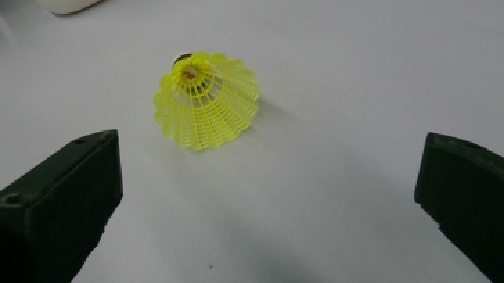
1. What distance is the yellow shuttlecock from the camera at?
Around 8.6 inches
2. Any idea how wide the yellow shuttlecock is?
Around 2.5 inches
